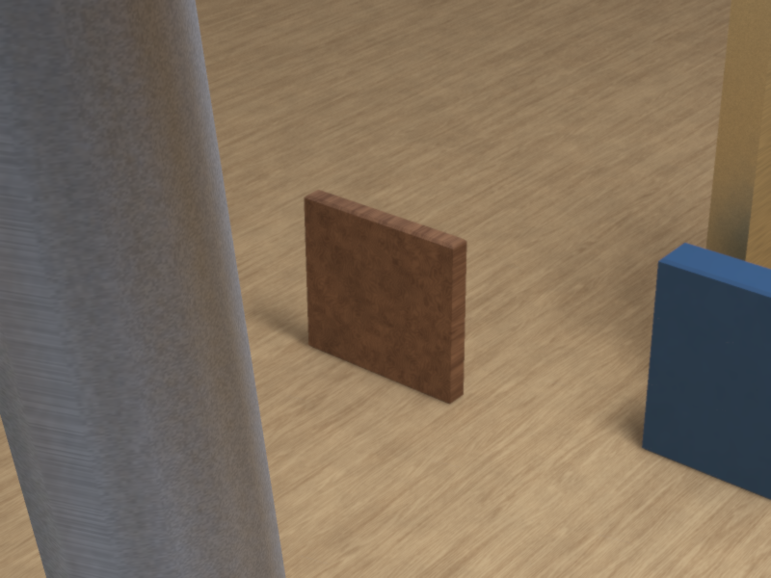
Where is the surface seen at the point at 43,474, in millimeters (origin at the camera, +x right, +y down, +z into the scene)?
(-71, 38, 323)

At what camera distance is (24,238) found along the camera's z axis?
11.24 inches

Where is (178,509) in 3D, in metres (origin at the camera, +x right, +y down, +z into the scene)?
(-0.043, 0.046, 0.328)

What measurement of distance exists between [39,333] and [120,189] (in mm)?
36

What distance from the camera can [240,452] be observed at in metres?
0.335

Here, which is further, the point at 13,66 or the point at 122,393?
the point at 122,393

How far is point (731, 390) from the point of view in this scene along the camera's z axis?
77.66 inches

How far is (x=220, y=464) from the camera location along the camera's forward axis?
33.0 centimetres

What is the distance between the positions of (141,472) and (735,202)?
1.754 meters

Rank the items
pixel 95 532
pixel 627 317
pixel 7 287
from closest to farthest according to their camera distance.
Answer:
pixel 7 287 < pixel 95 532 < pixel 627 317

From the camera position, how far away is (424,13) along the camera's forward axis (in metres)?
3.754

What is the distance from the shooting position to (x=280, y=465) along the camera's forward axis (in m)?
2.075

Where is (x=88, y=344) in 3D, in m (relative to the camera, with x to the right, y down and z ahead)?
(-0.057, 0.011, 0.299)

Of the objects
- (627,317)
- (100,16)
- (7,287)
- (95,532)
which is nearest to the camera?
(100,16)

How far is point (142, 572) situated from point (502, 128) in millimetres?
2817

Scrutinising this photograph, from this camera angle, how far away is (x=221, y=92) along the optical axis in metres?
3.293

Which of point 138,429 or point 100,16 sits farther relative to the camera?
point 138,429

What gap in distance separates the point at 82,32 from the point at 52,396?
79 mm

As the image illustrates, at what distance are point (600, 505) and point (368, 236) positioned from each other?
495 mm

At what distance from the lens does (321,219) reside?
222.8 centimetres

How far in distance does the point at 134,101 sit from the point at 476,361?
6.718ft

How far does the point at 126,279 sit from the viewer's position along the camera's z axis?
0.962 feet
